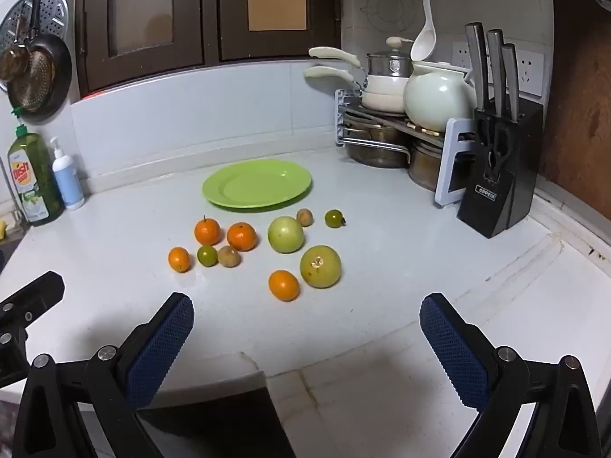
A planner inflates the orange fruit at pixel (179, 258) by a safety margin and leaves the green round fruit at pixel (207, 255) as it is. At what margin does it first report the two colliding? Approx. 1.1 cm
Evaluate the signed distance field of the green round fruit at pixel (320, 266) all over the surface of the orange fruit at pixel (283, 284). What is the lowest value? Approx. 1.1 cm
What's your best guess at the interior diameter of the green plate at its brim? Approx. 18.9 cm
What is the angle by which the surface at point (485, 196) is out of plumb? Approx. 8°
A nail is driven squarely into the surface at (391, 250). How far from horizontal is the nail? Approx. 90°
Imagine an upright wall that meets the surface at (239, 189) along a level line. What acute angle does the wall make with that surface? Approx. 87°
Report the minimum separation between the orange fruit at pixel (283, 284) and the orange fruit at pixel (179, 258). Approx. 11.5 cm
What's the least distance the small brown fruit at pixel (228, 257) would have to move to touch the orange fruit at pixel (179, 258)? Approx. 4.0 cm
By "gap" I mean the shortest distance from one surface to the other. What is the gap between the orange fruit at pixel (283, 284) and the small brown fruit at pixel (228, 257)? Approx. 6.6 cm
